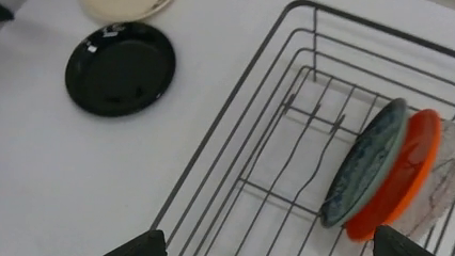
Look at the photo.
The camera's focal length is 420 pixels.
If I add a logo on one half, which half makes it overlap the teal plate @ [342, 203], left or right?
right
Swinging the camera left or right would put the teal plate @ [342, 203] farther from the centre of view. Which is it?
left
